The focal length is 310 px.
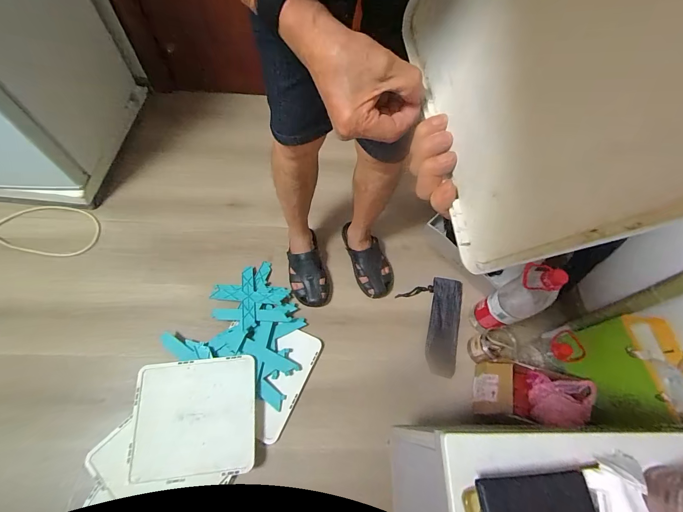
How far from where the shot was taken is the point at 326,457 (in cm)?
74.5

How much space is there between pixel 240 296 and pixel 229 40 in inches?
34.89

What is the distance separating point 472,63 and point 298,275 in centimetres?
68.0

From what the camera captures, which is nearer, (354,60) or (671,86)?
(671,86)

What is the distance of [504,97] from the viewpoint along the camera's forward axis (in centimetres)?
22.1

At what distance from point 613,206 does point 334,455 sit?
787 millimetres

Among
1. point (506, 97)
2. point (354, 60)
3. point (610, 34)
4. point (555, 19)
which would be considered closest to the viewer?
point (610, 34)

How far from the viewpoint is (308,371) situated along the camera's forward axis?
0.772 metres

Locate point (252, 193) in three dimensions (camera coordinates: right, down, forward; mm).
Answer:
(-314, -222, 1113)

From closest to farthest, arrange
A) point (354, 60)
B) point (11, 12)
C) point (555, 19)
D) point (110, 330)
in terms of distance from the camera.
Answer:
1. point (555, 19)
2. point (354, 60)
3. point (11, 12)
4. point (110, 330)

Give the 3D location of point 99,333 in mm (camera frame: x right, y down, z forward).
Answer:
(-703, 226, 916)

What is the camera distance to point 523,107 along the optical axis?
0.689 ft

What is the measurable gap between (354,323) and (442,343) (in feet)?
0.798

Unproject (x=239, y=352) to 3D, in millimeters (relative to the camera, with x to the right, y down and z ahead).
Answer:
(-242, 230, 744)

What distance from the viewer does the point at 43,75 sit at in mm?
774

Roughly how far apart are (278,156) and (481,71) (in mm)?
453

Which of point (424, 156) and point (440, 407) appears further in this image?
point (440, 407)

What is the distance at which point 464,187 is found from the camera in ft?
0.866

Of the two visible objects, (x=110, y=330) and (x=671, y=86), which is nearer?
(x=671, y=86)

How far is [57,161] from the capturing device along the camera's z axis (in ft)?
2.621

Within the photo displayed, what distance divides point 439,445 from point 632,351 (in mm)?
511

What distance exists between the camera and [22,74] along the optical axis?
2.354ft

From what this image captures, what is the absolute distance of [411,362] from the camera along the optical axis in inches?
33.94
